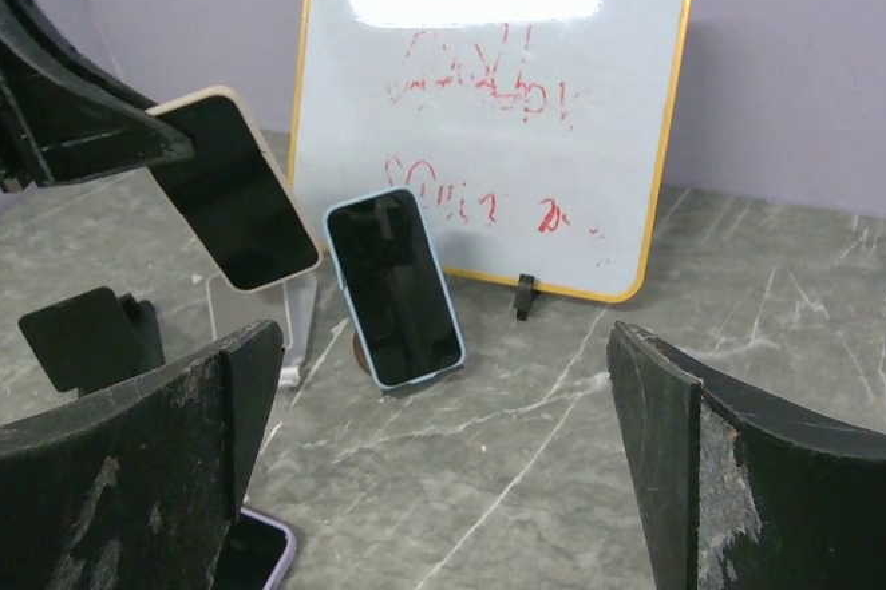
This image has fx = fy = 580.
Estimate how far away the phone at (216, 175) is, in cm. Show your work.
True size ≈ 14.3 cm
Edges: (178, 99), (272, 284)
Size in the image = √((272 − 178)² + (284 − 99)²) = 208 px
Depth = focal length × true size / size in the image = 580 × 14.3 / 208 = 39.9 cm
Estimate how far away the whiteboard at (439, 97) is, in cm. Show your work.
True size ≈ 34.6 cm
Edges: (298, 74), (666, 134)
Size in the image = √((666 − 298)² + (134 − 74)²) = 373 px
Depth = focal length × true size / size in the image = 580 × 34.6 / 373 = 53.8 cm
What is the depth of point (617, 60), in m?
0.47
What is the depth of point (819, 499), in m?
0.06
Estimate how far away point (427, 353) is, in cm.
45.7
